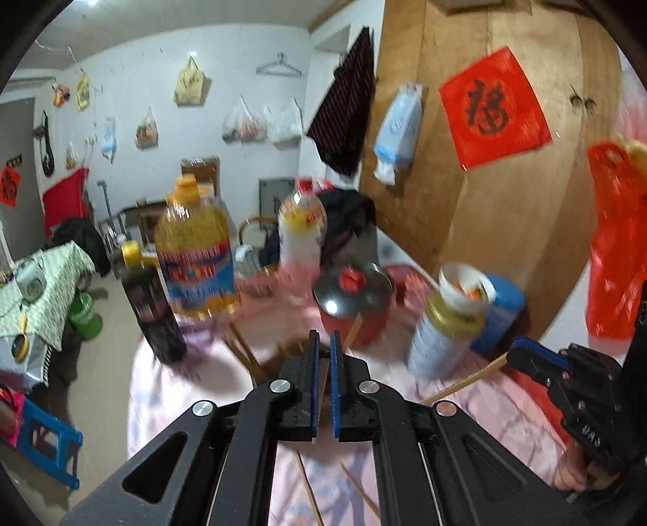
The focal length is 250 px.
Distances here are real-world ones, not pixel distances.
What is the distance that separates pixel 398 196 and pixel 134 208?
2.302m

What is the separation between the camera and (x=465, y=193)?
2.093ft

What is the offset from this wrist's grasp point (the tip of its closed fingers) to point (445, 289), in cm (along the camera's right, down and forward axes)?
(21.1, -1.0, 26.9)

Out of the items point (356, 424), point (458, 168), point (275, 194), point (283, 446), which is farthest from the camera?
point (275, 194)

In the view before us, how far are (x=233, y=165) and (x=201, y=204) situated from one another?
201.7 cm

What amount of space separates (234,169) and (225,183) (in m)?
0.162

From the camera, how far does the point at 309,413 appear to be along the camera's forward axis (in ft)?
0.233

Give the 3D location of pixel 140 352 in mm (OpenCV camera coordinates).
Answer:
(-421, 177, 433)

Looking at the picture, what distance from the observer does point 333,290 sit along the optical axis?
1.650 ft

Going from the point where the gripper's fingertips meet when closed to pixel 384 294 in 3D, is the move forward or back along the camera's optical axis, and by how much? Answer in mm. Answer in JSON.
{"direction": "forward", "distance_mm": 355}

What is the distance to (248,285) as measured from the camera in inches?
26.48

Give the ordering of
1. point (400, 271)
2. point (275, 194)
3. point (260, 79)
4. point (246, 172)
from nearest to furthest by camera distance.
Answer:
point (400, 271) < point (260, 79) < point (246, 172) < point (275, 194)

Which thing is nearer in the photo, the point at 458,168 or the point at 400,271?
the point at 458,168

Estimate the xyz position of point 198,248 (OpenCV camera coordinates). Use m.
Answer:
(-0.236, -0.050, 0.421)

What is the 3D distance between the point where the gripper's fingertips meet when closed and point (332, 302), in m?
0.352

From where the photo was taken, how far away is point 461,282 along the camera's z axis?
1.465 feet

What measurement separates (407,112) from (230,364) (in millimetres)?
957

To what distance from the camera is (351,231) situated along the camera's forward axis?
1.048 meters

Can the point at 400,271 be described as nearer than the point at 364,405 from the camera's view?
No

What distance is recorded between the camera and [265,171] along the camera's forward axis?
2272mm

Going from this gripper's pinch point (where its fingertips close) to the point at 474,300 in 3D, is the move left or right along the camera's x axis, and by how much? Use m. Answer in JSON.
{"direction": "right", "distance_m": 0.249}

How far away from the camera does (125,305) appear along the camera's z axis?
1440 millimetres

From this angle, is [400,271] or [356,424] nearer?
[356,424]

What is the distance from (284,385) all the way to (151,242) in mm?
2603

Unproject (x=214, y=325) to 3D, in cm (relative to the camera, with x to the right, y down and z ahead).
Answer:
(-25.0, 11.5, 51.8)

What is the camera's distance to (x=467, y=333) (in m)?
0.391

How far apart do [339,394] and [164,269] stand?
483mm
